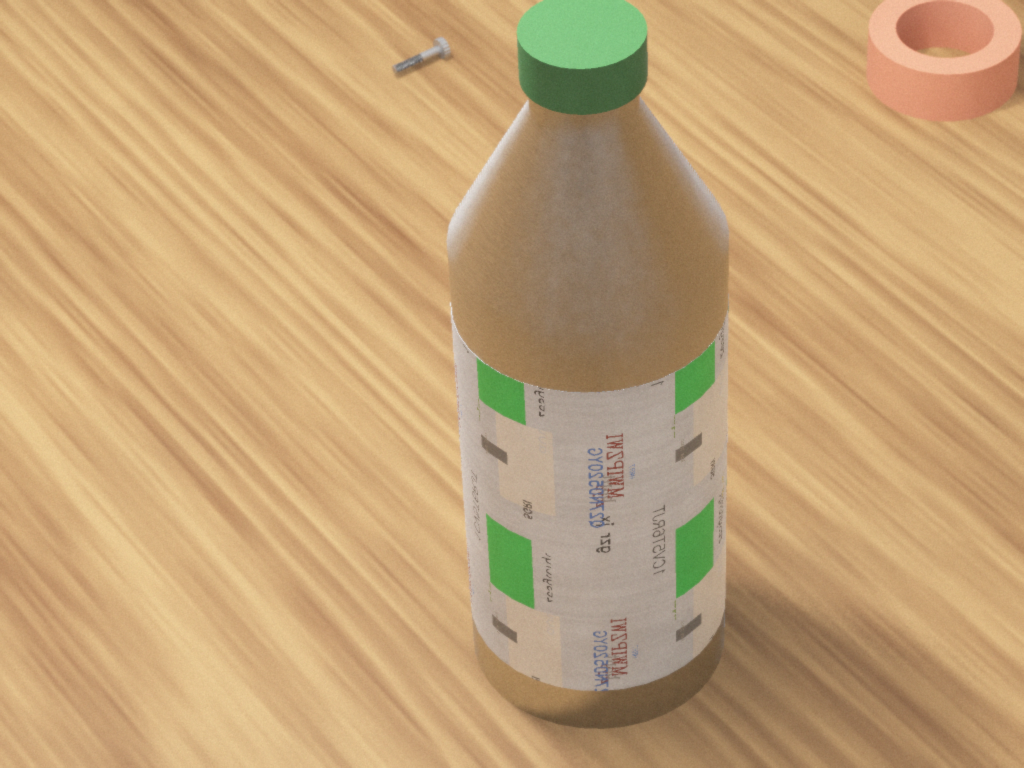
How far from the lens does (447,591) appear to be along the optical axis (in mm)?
863

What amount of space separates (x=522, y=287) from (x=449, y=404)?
0.192 m

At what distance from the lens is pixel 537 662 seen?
812 millimetres

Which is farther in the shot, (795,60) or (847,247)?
(795,60)

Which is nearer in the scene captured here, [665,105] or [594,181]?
[594,181]

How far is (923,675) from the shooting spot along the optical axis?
32.81 inches

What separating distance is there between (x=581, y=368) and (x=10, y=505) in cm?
22.8

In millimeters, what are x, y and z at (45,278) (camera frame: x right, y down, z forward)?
(-145, -33, 970)

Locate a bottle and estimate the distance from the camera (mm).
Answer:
(592, 387), 742 mm

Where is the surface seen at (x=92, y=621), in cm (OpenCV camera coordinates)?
(-11.6, 6.6, 86.0)

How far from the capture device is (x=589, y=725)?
2.701ft

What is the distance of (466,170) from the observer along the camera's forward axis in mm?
1002

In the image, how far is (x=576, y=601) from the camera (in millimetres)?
792

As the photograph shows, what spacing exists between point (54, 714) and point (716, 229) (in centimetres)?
23.0

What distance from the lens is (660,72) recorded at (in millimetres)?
1037

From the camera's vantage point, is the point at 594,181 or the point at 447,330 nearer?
the point at 594,181

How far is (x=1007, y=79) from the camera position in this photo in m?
1.012

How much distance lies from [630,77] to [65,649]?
25.1 cm
